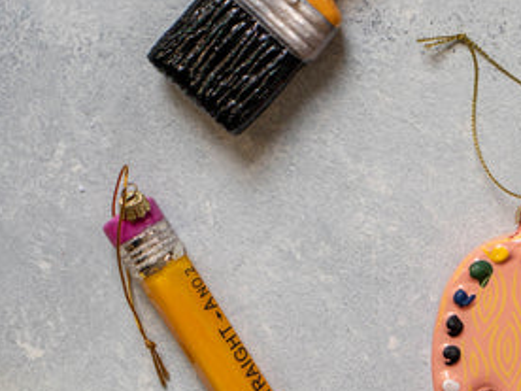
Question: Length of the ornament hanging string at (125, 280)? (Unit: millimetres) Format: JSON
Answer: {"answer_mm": 73}

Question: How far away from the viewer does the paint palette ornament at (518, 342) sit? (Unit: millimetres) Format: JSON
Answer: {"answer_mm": 509}

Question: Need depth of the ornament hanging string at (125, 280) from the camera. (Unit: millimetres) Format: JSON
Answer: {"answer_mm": 522}

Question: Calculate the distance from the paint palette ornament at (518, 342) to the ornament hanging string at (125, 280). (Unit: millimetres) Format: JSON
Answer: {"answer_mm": 135}

